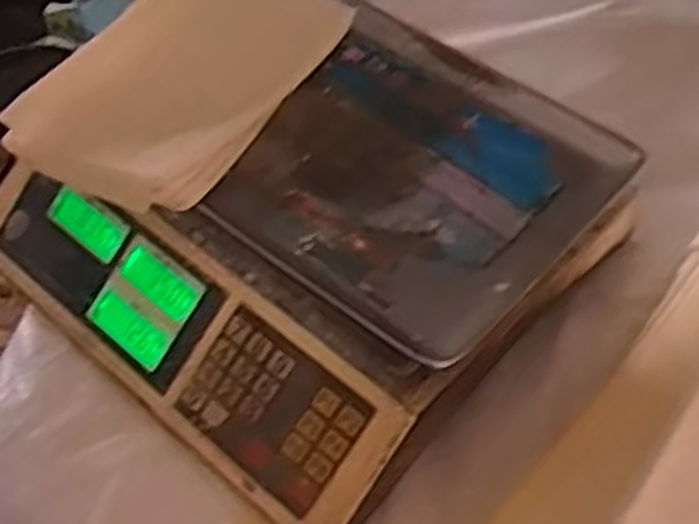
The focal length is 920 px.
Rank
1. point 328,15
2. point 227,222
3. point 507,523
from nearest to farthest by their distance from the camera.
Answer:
1. point 507,523
2. point 227,222
3. point 328,15

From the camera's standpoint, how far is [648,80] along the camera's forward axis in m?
0.774

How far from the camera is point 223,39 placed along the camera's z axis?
57.5 cm

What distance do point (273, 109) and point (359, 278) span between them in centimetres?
13.9

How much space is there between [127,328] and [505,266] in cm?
23.4

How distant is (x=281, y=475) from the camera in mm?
510

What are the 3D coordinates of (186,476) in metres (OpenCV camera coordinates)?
(-0.094, 0.123, 0.524)

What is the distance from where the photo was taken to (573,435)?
20.84 inches

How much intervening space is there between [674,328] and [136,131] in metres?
0.352

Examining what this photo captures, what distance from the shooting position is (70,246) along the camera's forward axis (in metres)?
0.586

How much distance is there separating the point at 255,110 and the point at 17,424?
24.0 centimetres

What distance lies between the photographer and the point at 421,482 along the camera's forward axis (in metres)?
0.539

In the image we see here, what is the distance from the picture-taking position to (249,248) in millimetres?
552

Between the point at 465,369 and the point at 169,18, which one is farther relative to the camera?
the point at 169,18

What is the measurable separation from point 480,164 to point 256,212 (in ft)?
0.495

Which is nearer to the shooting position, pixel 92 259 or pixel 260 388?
pixel 260 388

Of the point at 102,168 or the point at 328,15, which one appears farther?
the point at 328,15

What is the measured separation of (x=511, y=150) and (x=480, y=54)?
8.87 inches

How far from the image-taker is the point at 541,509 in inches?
19.81

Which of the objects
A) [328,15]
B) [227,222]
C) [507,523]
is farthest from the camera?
[328,15]

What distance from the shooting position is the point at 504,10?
86.9 cm

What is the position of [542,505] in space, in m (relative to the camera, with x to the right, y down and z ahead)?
(0.106, 0.134, 0.505)

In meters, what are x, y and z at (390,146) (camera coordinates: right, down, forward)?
(0.027, -0.076, 0.603)
